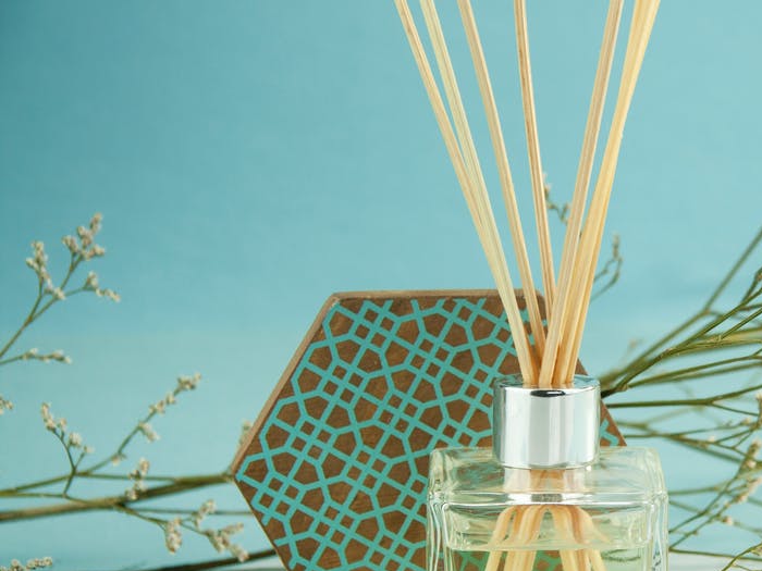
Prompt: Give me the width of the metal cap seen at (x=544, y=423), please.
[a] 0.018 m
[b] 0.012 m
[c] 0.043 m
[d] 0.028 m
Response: [d]

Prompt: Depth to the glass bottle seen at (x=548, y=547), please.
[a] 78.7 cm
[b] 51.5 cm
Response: [b]

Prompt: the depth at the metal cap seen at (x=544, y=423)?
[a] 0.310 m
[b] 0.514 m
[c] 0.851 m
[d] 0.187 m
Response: [b]

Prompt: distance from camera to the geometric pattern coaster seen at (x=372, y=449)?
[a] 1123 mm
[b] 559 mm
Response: [b]

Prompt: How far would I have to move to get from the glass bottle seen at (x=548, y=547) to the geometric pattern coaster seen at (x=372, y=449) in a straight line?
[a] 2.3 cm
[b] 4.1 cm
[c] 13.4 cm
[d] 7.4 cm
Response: [d]

